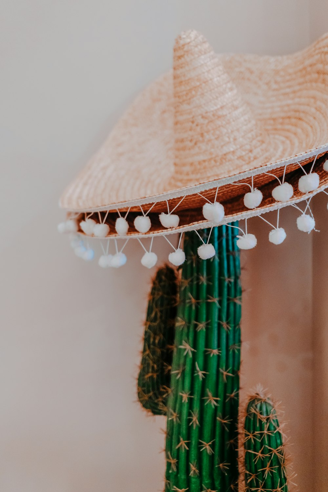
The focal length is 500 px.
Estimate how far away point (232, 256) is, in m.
0.782
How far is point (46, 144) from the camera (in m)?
0.985
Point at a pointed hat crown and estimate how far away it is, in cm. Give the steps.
Pixel: (208, 115)
Edge pixels: (191, 31), (221, 174)
Size in the image = √((221 − 191)² + (174 − 31)²) = 146 px
Actual size ≈ 21.0 cm
Depth = focal length × actual size ÷ size in the image = 500 × 21.0 ÷ 146 = 71.9 cm
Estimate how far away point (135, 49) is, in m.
0.993
